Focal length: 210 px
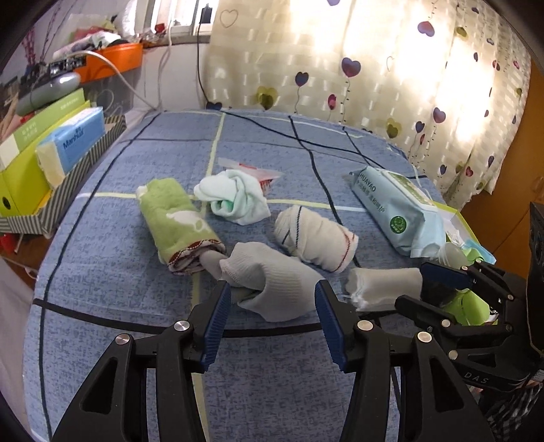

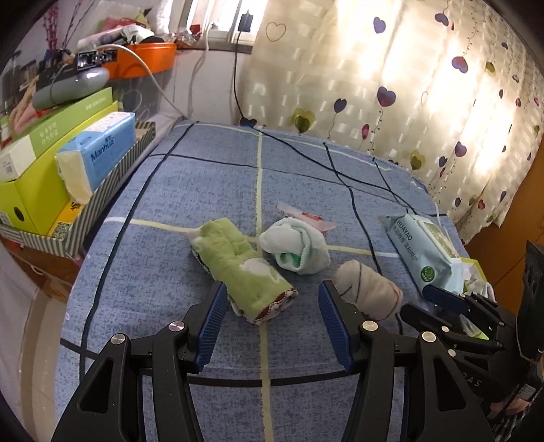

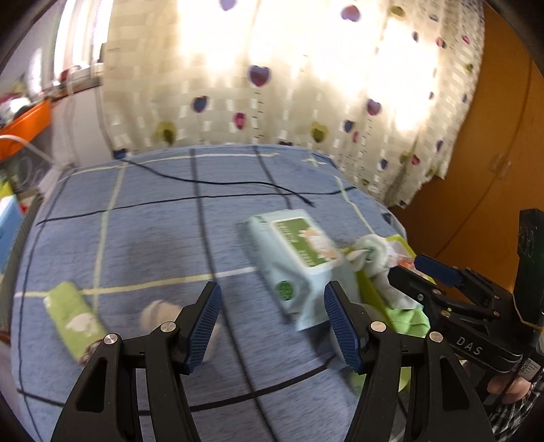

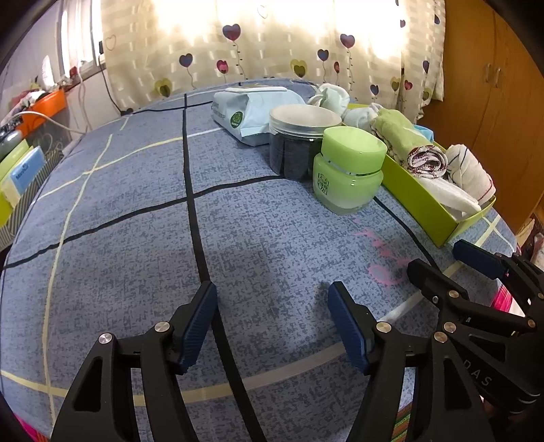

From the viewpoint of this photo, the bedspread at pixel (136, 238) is 14.9 cm away.
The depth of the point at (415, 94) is 60.8 cm.
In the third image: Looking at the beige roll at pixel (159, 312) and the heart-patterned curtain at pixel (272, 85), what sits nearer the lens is the beige roll.
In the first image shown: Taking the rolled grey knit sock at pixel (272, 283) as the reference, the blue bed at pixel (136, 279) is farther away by 2.2 cm.
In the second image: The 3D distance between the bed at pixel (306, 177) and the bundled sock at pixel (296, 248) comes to 19.8 cm.
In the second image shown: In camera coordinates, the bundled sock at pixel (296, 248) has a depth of 20.0 cm.
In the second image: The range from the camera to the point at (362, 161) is 51.0 cm.
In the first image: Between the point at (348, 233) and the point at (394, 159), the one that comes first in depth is the point at (348, 233).
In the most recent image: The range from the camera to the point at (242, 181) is 19.5 cm.
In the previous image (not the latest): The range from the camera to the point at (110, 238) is 25.0 cm.
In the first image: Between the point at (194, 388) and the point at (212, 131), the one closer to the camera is the point at (194, 388).
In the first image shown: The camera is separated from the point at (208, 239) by 16.7 cm.
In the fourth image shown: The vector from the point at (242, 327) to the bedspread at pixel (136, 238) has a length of 11.5 cm.
